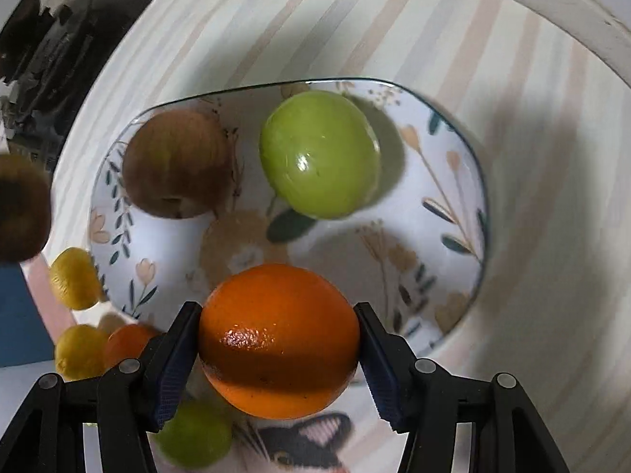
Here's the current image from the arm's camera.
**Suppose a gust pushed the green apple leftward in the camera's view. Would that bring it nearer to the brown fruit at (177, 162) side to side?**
Yes.

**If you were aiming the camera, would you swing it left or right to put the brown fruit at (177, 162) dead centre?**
Left.

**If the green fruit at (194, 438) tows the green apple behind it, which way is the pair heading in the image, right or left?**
Left.

